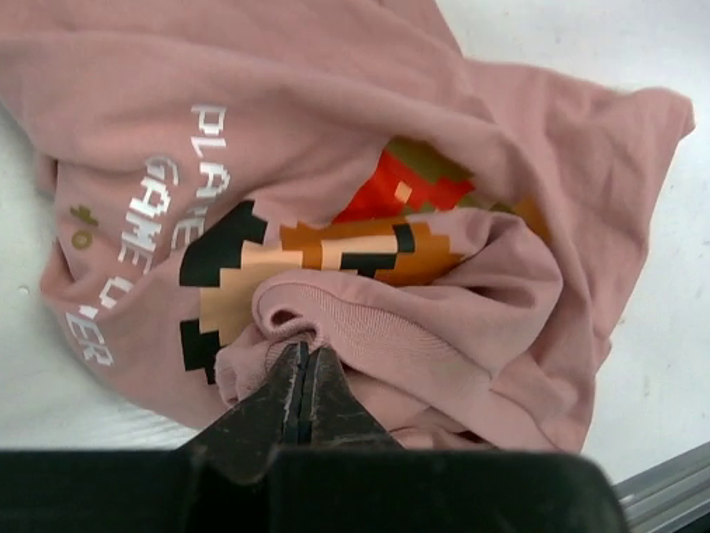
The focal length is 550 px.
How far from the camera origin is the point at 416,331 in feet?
0.672

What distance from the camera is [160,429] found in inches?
9.24

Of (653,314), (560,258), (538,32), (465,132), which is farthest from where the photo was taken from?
(653,314)

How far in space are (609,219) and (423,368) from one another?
0.540 ft

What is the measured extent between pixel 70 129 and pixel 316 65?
0.105 meters

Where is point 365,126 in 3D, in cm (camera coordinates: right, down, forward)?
(0.4, -5.4, 21.8)

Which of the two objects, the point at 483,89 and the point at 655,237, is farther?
the point at 655,237

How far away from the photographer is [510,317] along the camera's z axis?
22.1 centimetres

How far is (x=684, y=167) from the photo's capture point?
0.390m

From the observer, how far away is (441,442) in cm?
24.3

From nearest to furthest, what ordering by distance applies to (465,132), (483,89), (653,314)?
(465,132) < (483,89) < (653,314)

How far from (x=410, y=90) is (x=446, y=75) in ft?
0.072

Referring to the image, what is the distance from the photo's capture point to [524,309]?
0.226 metres

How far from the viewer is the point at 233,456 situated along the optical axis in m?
0.074

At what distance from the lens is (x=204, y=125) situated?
0.639ft

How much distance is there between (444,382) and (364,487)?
0.617 feet

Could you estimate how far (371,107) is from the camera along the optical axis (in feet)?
0.693

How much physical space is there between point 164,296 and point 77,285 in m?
0.034

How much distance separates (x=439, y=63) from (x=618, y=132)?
0.367ft

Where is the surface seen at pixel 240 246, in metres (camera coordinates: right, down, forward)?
(-0.042, -0.007, 0.203)

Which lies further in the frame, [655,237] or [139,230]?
[655,237]

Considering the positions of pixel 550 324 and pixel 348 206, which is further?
pixel 550 324

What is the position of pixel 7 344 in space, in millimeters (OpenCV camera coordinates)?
(-138, 31, 210)
